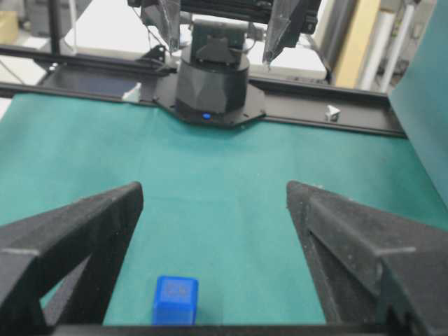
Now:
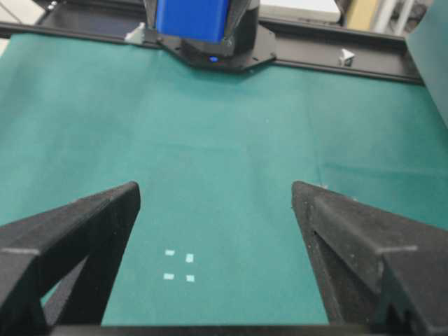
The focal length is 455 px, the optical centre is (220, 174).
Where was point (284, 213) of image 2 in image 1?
[275, 263]
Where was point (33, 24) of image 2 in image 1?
[34, 84]
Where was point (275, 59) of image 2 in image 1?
[264, 115]
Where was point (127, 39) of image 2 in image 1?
[124, 98]
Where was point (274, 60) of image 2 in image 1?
[263, 116]
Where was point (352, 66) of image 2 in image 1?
[338, 122]
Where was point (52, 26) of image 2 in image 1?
[53, 87]
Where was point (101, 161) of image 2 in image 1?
hidden
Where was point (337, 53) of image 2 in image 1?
[323, 109]
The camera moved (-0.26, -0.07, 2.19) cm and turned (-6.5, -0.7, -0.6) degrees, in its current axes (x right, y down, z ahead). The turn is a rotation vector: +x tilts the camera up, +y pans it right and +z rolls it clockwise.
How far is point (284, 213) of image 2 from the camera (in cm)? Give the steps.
In image 1: (275, 263)
Lens distortion: small
Without the rotation = (275, 263) rotated by (6.5, 0.7, 0.6) degrees = (279, 211)
Parallax in x = 279 - 284 = -5 px, too small to triangulate
Depth ≈ 50.0 cm
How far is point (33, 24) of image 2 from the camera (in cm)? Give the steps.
In image 1: (34, 84)
Lens distortion: small
Without the rotation = (34, 84) rotated by (6.5, 0.7, 0.6) degrees = (36, 27)
Parallax in x = 36 - 33 = 3 px, too small to triangulate
Depth ≈ 72.6 cm
